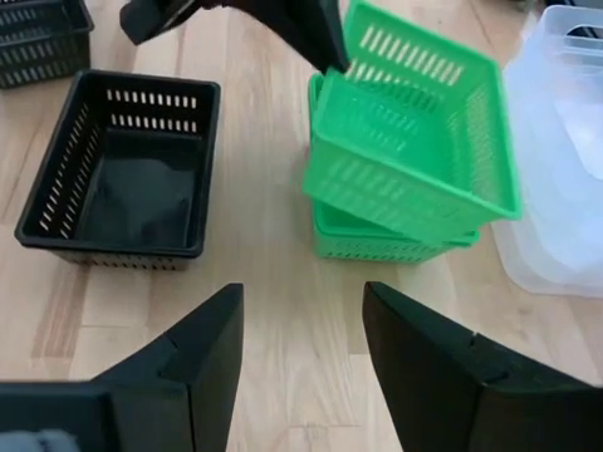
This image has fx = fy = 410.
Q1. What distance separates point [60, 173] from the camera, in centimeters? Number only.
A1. 27.0

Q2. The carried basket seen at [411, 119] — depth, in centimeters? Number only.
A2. 30.2

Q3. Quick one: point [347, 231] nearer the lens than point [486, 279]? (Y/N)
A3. Y

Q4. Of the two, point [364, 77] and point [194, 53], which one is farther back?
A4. point [194, 53]

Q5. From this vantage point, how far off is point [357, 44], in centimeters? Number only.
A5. 27.3

